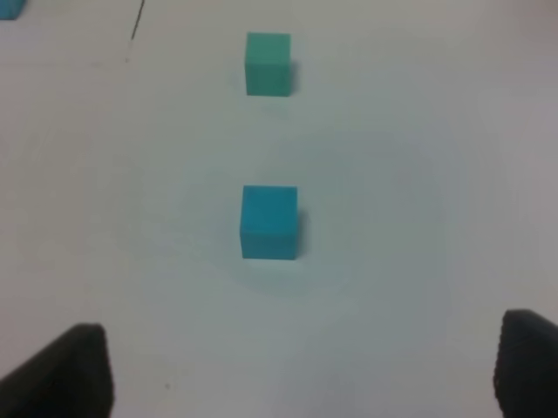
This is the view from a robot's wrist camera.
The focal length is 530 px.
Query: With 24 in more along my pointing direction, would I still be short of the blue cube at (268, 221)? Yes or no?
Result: no
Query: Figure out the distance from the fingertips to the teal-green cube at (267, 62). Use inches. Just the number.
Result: 15
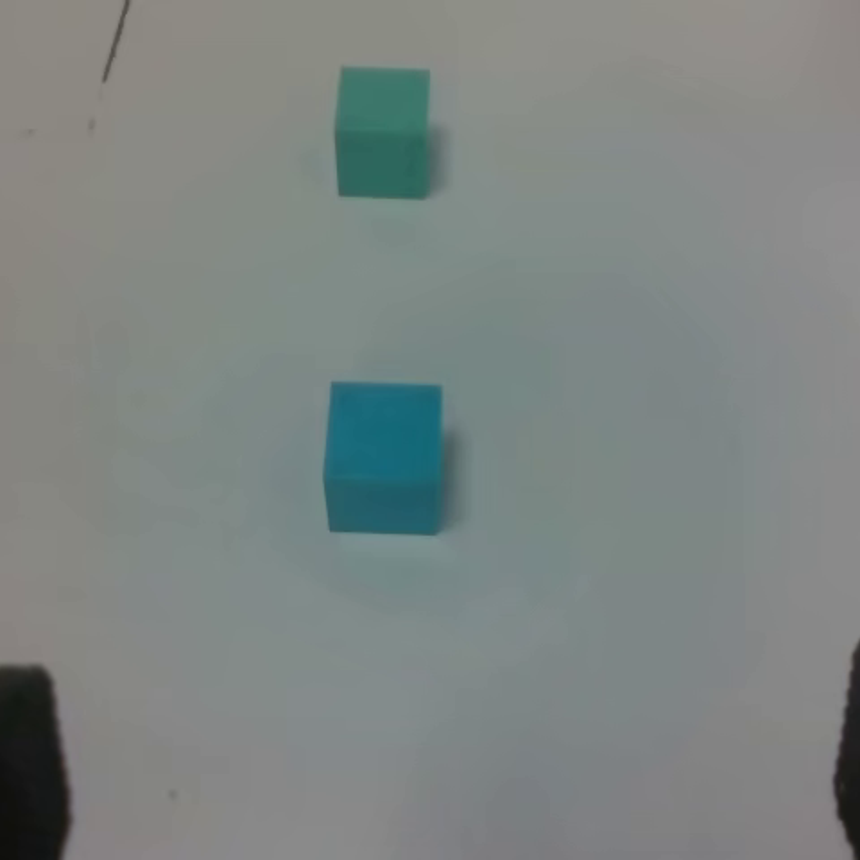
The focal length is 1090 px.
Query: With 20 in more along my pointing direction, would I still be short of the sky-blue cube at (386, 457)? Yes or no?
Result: no
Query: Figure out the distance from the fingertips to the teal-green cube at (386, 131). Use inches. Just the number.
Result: 15
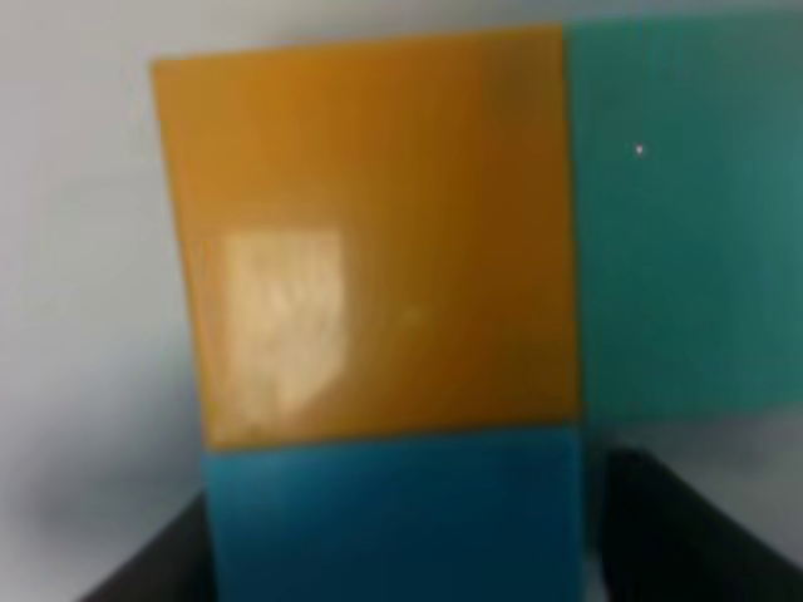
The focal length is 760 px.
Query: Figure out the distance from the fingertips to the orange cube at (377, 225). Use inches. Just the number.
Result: 2
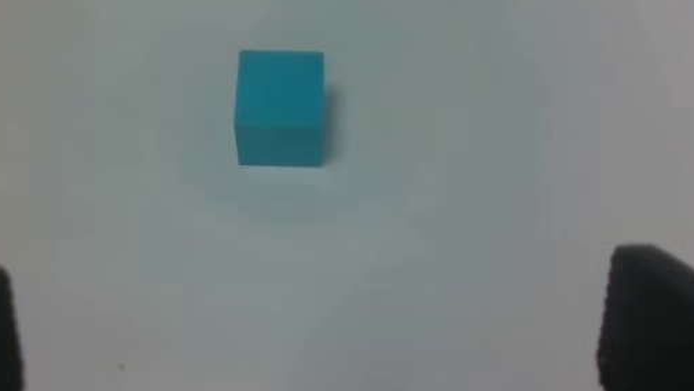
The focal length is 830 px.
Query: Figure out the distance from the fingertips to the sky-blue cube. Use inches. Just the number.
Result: 10
